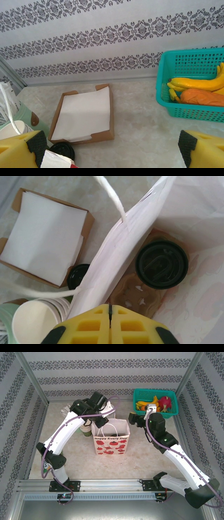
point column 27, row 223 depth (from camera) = 0.38 metres.
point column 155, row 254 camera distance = 0.25 metres.
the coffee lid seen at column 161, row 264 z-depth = 0.24 metres.
